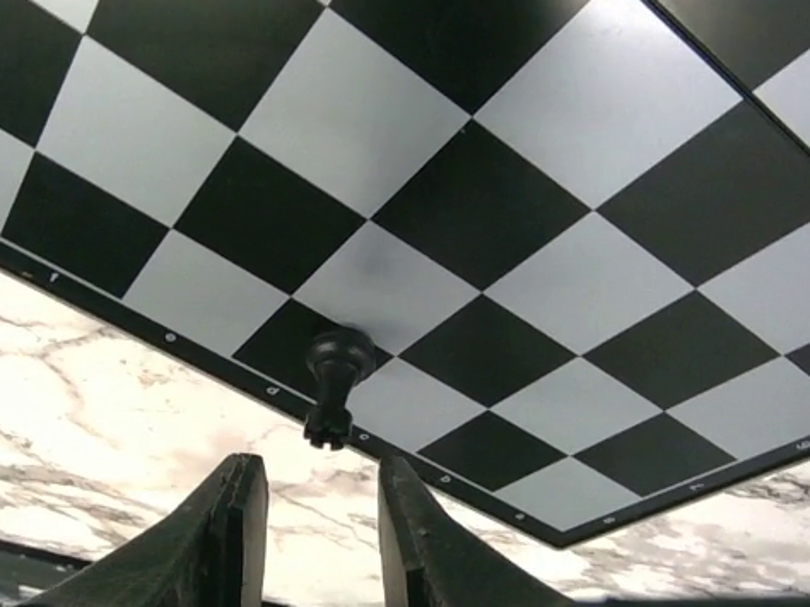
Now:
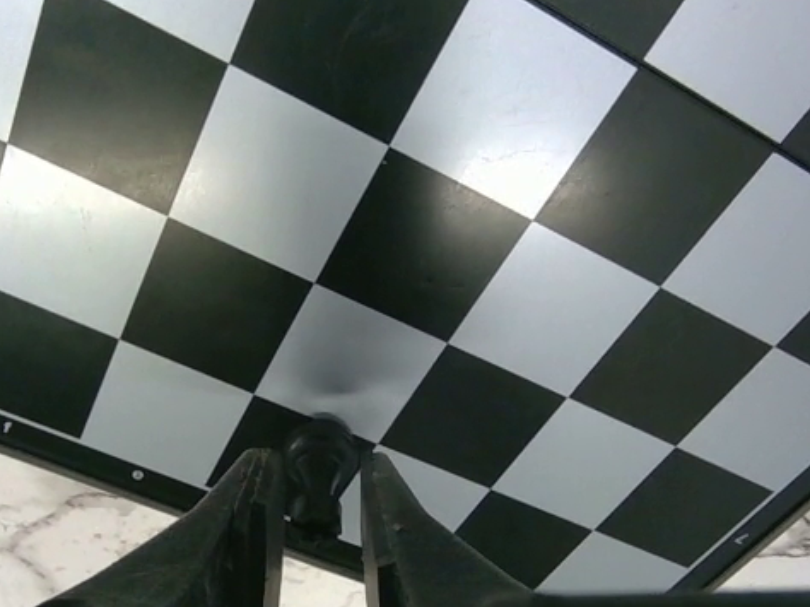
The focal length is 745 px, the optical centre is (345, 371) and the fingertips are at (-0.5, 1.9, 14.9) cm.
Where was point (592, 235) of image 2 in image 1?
[646, 233]
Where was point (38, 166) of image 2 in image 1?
[113, 62]
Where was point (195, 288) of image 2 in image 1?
[252, 200]
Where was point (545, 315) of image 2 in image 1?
[580, 289]
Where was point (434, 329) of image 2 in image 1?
[473, 279]
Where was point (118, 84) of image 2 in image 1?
[206, 1]
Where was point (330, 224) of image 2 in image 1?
[395, 173]
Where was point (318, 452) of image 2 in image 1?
[339, 361]
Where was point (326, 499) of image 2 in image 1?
[340, 412]
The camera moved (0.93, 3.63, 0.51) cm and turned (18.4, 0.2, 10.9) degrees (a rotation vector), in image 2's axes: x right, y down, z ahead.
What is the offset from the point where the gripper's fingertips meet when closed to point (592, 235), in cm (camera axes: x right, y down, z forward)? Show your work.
In image 1: (646, 233)
Lens distortion: small
Without the rotation = (646, 233) rotated by (-18.4, -0.2, -10.9) degrees = (629, 420)
Parallax in y = 420 - 235 = 185 px
Pixels from centre = 420 - 371 = 49 px
Depth = (focal length × move down - pixels from centre × move ahead) / parallax = (745 × 3.63 - 49 × 0.51) / 185 = (2704.35 - 24.99) / 185 = 2679.36 / 185 = 14.5 cm
Right of the camera = (x - centre x) × depth / focal length = (592 - 345) × 14.5 / 745 = 4.8 cm
Down from the camera = (y - centre y) × depth / focal length = (235 - 371) × 14.5 / 745 = -2.6 cm
From the fingertips = (right, down, depth) - fingertips = (4.8, -2.6, 14.5) - (-0.5, 1.9, 14.9) = (5.3, -4.5, -0.4) cm
Would closing now pinch that exact spot? no
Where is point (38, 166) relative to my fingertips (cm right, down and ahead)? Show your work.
In image 1: (113, 62)
Lens distortion: small
Without the rotation = (113, 62) rotated by (-18.4, -0.2, -10.9) degrees = (97, 361)
Parallax in y = 361 - 166 = 195 px
Pixels from centre = 361 - 371 = -10 px
Depth = (focal length × move down - pixels from centre × move ahead) / parallax = (745 × 3.63 - (-10) × 0.51) / 195 = (2704.35 - (-5.1)) / 195 = 2709.45 / 195 = 13.9 cm
Right of the camera = (x - centre x) × depth / focal length = (38 - 345) × 13.9 / 745 = -5.7 cm
Down from the camera = (y - centre y) × depth / focal length = (166 - 371) × 13.9 / 745 = -3.8 cm
From the fingertips = (right, down, depth) - fingertips = (-5.7, -3.8, 13.9) - (-0.5, 1.9, 14.9) = (-5.2, -5.7, -1.0) cm
Would closing now pinch that exact spot? no
